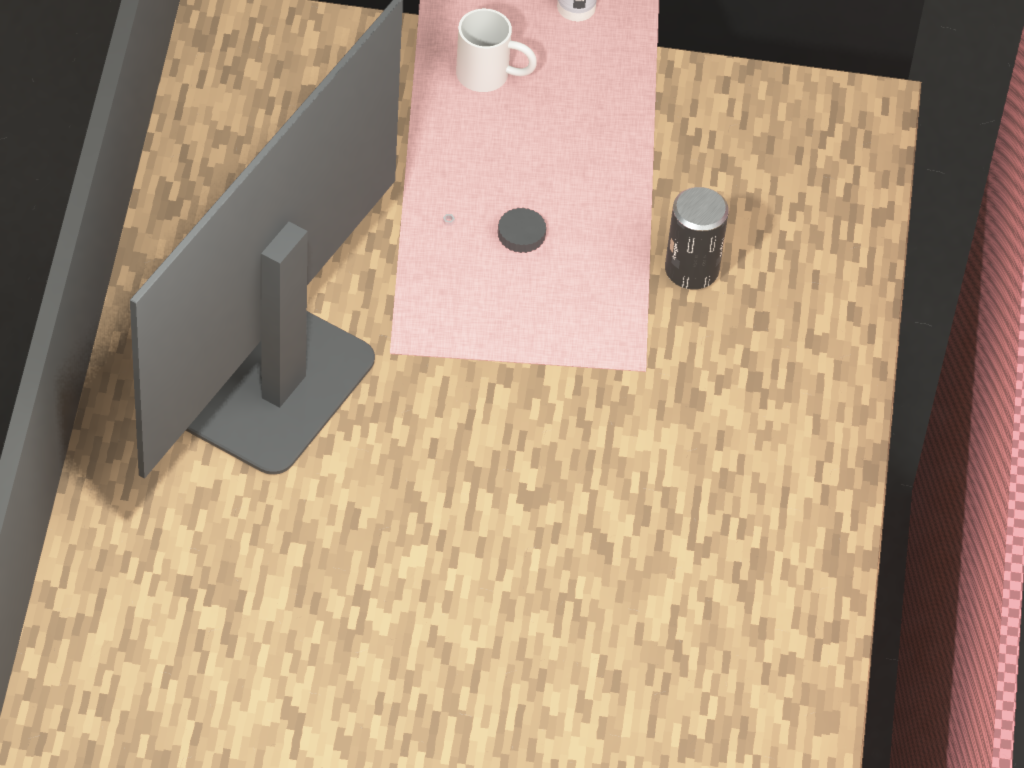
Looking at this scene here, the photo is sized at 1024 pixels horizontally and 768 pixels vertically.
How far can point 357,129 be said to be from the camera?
420.4 centimetres

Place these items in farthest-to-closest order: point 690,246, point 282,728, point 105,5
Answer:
point 105,5 > point 690,246 > point 282,728

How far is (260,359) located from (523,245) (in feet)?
1.171

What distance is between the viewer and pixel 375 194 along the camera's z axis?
4.355 metres

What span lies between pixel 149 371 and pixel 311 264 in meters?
0.350

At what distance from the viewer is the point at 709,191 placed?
4.405m

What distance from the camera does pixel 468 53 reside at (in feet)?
15.061

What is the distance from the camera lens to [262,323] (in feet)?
13.827

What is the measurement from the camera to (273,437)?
4298 millimetres

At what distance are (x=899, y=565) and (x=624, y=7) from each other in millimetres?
1028

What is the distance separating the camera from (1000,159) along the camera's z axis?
15.335 ft

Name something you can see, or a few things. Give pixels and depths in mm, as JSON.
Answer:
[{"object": "cap", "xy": [521, 230], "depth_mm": 4491}, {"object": "can", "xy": [696, 238], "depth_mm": 4387}]

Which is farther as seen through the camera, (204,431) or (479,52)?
(479,52)

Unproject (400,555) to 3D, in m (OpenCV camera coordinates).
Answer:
(-0.126, 0.194, 4.222)

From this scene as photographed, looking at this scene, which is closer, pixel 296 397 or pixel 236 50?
pixel 296 397

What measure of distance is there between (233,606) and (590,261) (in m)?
0.650

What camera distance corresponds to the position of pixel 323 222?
4.246m

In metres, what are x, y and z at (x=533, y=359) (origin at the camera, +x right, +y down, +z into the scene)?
(0.025, -0.029, 4.395)
